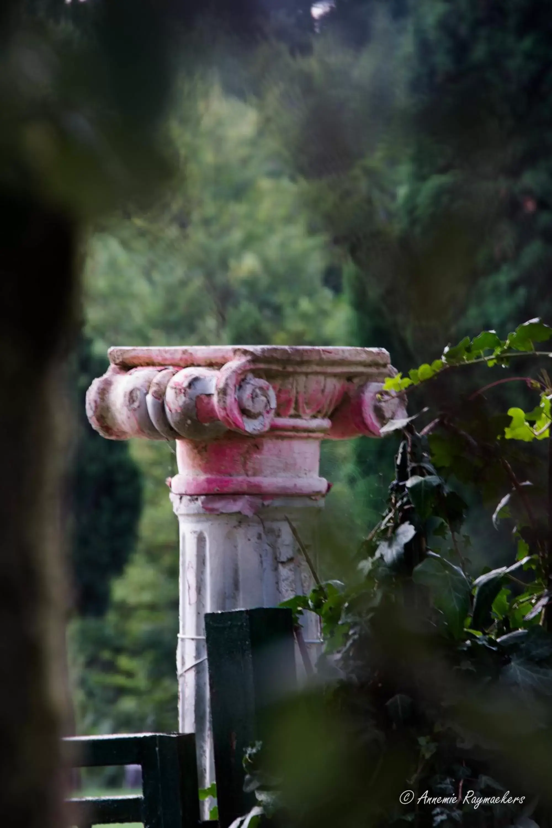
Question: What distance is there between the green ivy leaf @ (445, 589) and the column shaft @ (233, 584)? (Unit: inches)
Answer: 41.6 in.

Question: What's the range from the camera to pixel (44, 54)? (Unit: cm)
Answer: 122.9 cm.

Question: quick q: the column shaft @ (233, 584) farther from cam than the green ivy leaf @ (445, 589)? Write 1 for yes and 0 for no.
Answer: 1

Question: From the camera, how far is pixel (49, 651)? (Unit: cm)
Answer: 122.7 cm.

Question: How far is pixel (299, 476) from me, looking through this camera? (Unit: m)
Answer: 2.768 m.

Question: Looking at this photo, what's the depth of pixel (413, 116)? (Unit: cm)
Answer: 133.2 cm.

